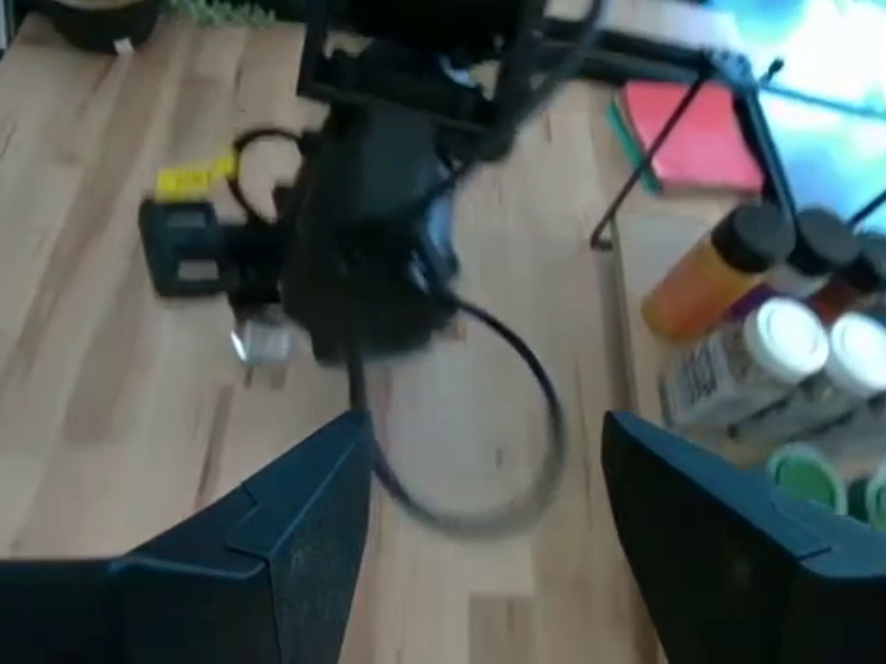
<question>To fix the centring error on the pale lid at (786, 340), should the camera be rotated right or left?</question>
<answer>right</answer>
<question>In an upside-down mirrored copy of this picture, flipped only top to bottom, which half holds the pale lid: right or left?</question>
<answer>right</answer>
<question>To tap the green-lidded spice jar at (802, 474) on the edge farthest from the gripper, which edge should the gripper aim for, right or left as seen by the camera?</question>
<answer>right</answer>
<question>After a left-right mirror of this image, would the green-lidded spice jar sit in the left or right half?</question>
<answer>left</answer>
